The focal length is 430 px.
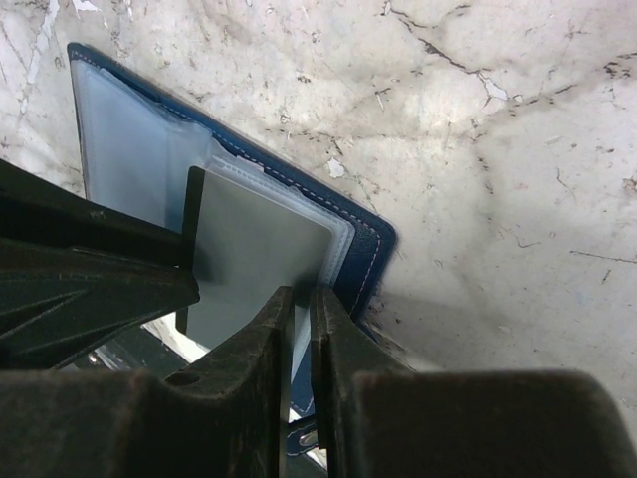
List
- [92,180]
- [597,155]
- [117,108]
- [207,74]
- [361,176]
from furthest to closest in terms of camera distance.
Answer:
[92,180] → [117,108] → [207,74] → [361,176] → [597,155]

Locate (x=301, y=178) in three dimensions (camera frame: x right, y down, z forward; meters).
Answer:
(-0.006, -0.019, 0.139)

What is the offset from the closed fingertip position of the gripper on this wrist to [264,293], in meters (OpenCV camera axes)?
(-0.016, 0.001, 0.013)

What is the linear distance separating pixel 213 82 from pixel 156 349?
18.2 cm

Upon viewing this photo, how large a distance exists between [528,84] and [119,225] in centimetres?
13.4

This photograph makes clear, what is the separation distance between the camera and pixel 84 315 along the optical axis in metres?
0.147

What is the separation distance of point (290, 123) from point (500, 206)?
67 millimetres

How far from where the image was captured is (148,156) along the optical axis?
173mm

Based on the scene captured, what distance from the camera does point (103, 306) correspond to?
0.147 m

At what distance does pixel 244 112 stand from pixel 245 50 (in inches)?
0.76

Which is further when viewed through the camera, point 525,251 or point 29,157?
point 29,157

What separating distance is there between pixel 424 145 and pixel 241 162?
6.7cm

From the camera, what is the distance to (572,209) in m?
0.096

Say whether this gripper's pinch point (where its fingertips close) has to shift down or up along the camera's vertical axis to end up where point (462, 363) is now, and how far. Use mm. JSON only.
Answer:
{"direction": "down", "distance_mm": 19}

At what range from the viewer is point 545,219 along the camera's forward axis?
0.100 metres

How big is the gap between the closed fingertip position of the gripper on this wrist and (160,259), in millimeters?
59

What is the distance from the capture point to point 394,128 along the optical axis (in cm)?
11.4

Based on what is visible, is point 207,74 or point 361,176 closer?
point 361,176

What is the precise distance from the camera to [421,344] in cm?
13.8

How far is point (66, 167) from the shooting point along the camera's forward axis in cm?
24.0

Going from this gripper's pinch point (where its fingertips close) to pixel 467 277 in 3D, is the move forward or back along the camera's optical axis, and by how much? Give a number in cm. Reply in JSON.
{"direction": "back", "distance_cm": 3.0}

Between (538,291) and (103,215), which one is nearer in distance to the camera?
(538,291)

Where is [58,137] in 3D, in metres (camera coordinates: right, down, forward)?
(-0.139, -0.054, 0.232)

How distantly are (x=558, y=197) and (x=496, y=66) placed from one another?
33 mm

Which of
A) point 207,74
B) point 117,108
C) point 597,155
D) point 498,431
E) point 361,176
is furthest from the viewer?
point 117,108

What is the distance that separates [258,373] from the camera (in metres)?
0.077

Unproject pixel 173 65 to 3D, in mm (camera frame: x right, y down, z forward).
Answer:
(-52, -62, 155)
